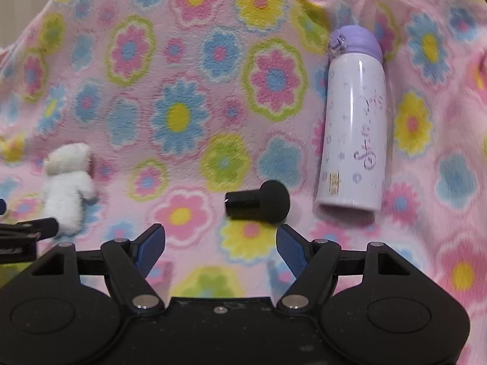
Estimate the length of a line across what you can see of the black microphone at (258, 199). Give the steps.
Actual span ≈ 5.7 cm
Opposite edges: (225, 196), (290, 203)
Apparent span = √((290 - 225)² + (203 - 196)²) = 65 px
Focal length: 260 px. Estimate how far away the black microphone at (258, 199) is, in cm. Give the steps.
Depth = focal length · actual span / apparent span = 260 · 5.7 / 65 = 22.8 cm
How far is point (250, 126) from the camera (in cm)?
24.9
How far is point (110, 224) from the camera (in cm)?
22.2
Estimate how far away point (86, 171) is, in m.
0.256
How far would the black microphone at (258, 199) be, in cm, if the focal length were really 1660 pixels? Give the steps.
Depth = focal length · actual span / apparent span = 1660 · 5.7 / 65 = 145.6 cm
